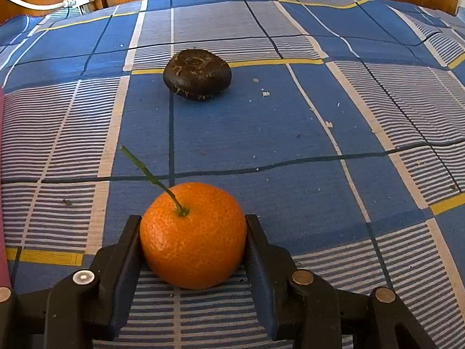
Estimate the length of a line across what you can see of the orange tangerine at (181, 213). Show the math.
Real size ~ 3.7 cm
Edges: (140, 222), (237, 202)
Size in pixels = sqrt((237 - 140)**2 + (222 - 202)**2) = 99 px
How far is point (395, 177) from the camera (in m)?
0.13
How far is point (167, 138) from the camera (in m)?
0.17
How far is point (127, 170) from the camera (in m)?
0.15
